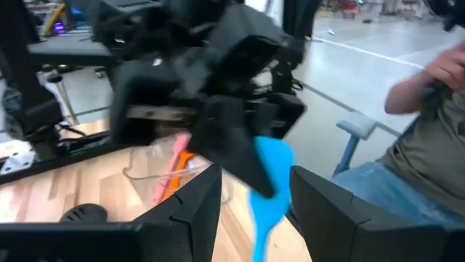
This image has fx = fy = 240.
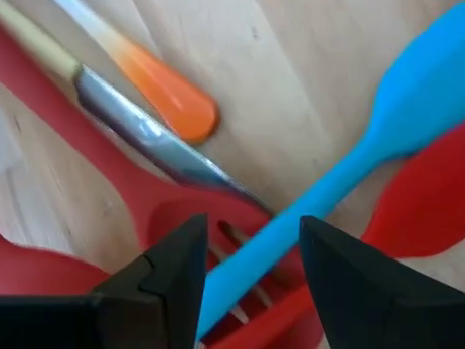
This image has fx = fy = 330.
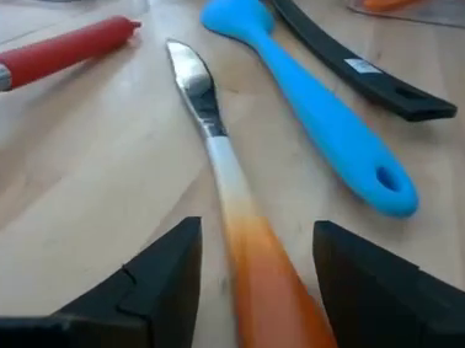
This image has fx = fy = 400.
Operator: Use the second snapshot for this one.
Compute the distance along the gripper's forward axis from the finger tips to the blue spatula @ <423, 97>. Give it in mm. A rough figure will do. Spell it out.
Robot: Twenty-seven millimetres.
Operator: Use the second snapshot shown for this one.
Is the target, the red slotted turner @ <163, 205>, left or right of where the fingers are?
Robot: Left.
